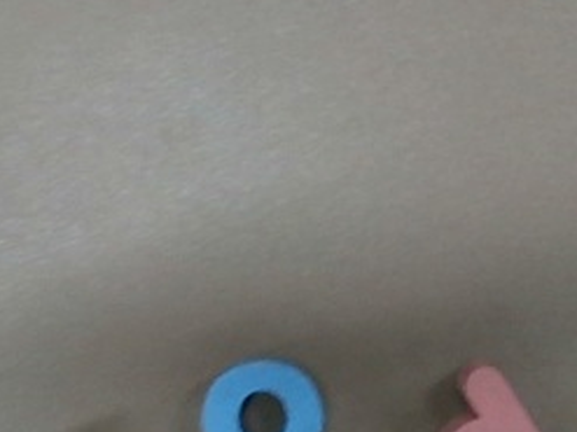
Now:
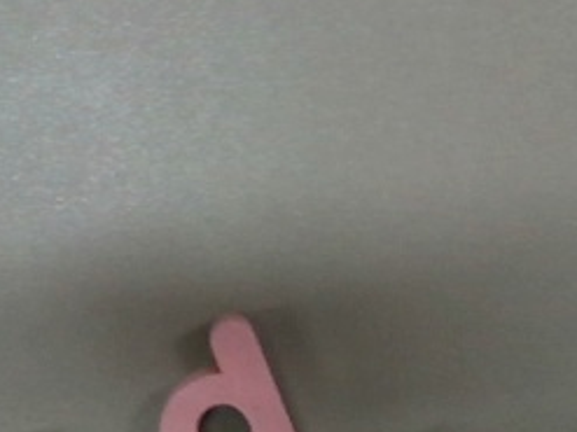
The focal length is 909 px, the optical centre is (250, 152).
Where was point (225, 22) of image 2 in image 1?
[432, 93]
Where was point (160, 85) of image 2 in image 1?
[382, 158]
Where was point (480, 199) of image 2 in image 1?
out of view
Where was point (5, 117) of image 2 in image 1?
[248, 206]
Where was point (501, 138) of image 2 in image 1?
out of view
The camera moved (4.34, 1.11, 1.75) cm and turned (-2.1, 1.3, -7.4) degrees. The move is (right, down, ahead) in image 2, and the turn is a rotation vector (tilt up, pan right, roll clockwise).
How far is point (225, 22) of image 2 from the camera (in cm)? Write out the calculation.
Same point in image 1: (432, 93)
Lens distortion: small
With the camera's turn undone = (432, 93) rotated by (2.1, -1.3, 7.4) degrees = (419, 82)
Parallax in x = 419 - 225 = 194 px
Pixels from centre = 419 - 250 = 169 px
Depth = (focal length · move right - pixels from centre · move ahead) / parallax = (909 · 4.34 - 169 · 1.75) / 194 = (3945.06 - 295.75) / 194 = 3649.31 / 194 = 18.8 cm
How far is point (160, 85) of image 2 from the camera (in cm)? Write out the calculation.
Same point in image 1: (382, 158)
Lens distortion: small
With the camera's turn undone = (382, 158) rotated by (2.1, -1.3, 7.4) degrees = (361, 140)
Parallax in x = 361 - 160 = 201 px
Pixels from centre = 361 - 250 = 111 px
Depth = (focal length · move right - pixels from centre · move ahead) / parallax = (909 · 4.34 - 111 · 1.75) / 201 = (3945.06 - 194.25) / 201 = 3750.81 / 201 = 18.7 cm
